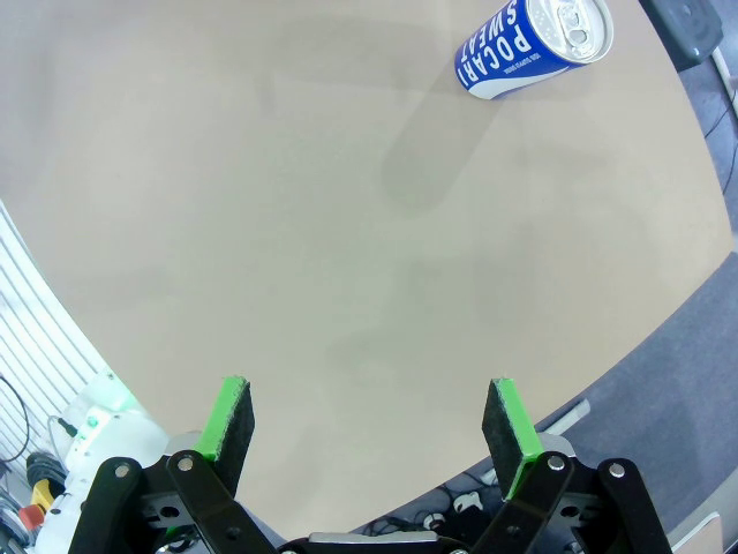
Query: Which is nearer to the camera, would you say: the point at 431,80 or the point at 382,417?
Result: Depth-wise, of the point at 431,80 and the point at 382,417, the nearer is the point at 431,80.
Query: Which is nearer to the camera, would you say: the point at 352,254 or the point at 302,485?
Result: Depth-wise, of the point at 352,254 and the point at 302,485, the nearer is the point at 352,254.
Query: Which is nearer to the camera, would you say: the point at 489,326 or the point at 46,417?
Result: Depth-wise, of the point at 489,326 and the point at 46,417, the nearer is the point at 489,326.
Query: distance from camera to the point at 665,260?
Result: The image puts the point at 665,260 at a depth of 33.9 centimeters.
